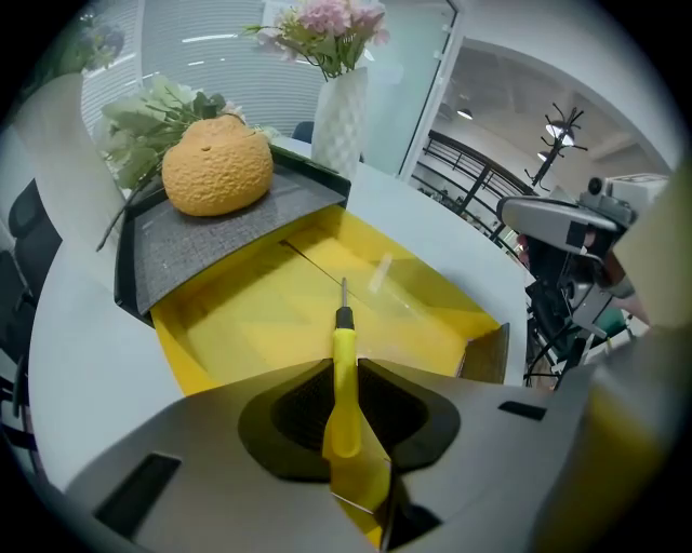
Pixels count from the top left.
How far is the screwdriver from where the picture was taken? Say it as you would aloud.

Ten centimetres

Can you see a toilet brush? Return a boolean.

False

